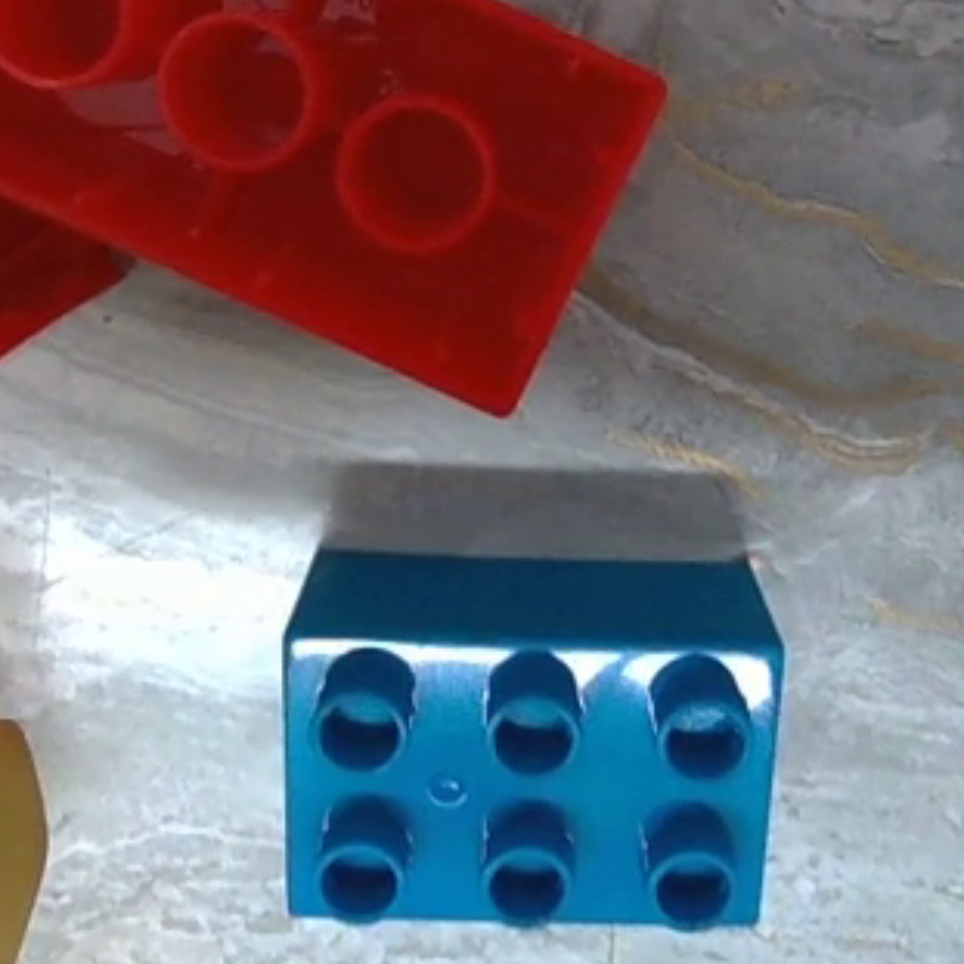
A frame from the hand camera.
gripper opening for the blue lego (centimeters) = 4.7
